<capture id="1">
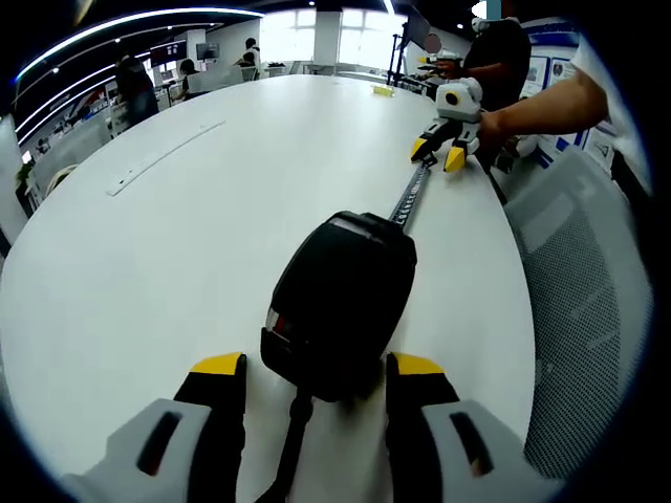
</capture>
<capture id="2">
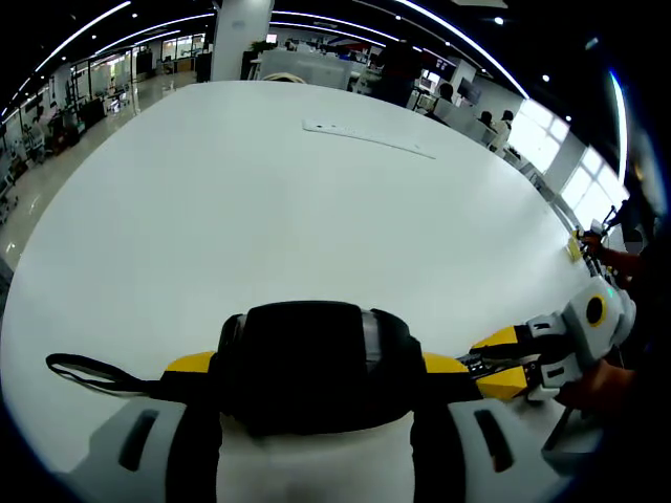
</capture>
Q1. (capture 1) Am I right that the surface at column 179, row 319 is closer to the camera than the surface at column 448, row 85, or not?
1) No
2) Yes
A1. 2) Yes

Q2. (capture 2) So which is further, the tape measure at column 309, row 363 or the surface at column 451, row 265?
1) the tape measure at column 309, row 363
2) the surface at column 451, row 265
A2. 2) the surface at column 451, row 265

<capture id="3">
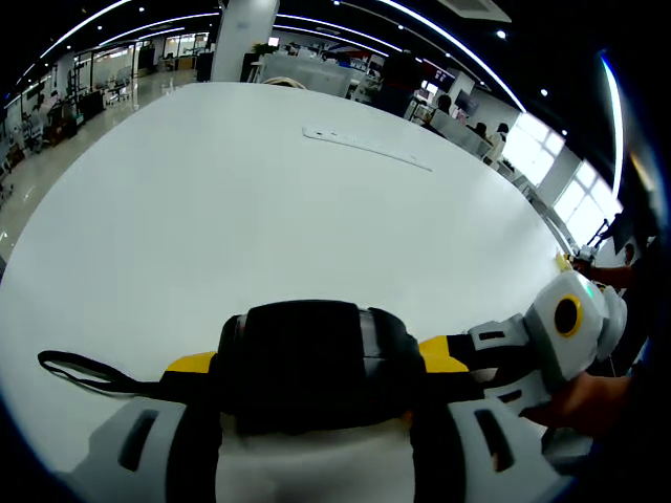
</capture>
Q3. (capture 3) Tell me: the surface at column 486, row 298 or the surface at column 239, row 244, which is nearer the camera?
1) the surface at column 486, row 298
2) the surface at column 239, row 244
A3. 2) the surface at column 239, row 244

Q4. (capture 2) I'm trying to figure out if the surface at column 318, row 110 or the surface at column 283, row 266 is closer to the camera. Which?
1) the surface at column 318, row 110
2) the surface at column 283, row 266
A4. 2) the surface at column 283, row 266

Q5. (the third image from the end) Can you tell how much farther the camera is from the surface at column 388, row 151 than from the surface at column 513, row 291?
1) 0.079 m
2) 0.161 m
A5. 2) 0.161 m

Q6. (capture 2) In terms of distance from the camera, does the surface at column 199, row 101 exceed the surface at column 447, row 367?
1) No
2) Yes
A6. 2) Yes

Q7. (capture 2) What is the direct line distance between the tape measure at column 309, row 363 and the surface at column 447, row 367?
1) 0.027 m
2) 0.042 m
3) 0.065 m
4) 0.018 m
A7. 3) 0.065 m

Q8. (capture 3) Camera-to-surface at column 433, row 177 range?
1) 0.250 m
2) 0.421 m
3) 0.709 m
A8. 2) 0.421 m

